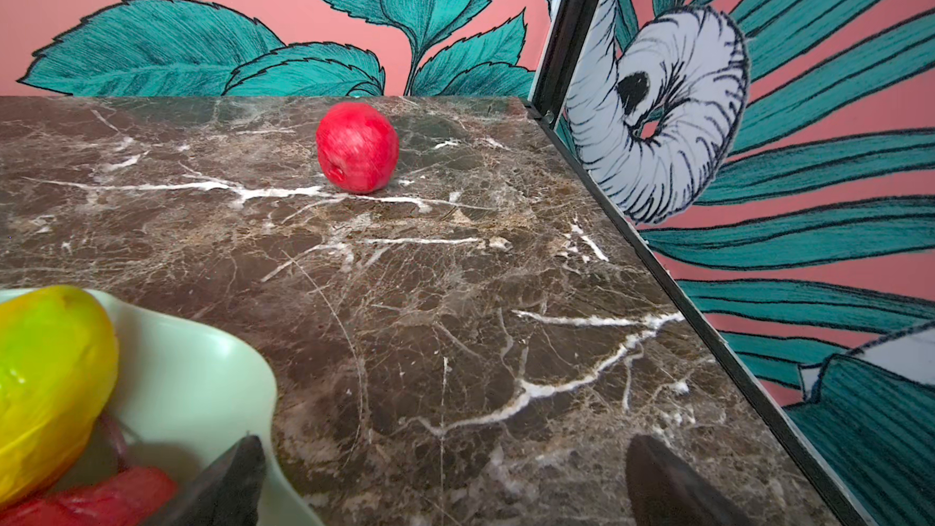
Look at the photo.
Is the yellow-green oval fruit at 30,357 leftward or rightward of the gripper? The yellow-green oval fruit? left.
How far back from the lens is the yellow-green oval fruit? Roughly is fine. Maybe 10 centimetres.
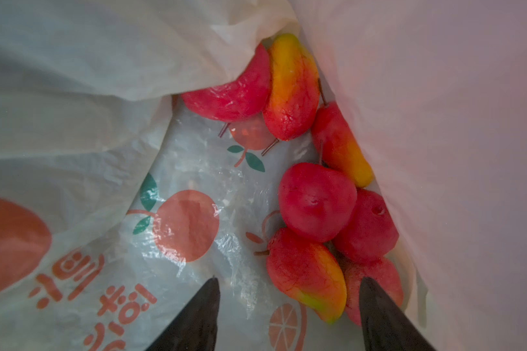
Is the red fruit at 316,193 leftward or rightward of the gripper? The red fruit at 316,193? right.
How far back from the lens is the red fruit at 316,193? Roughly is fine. Maybe 15 centimetres.
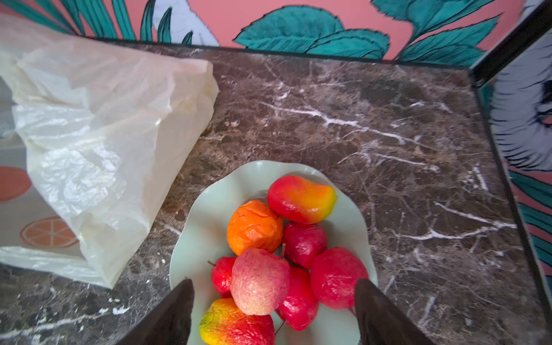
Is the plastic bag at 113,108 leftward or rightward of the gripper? The plastic bag? left.
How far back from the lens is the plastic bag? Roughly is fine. Maybe 18 centimetres.
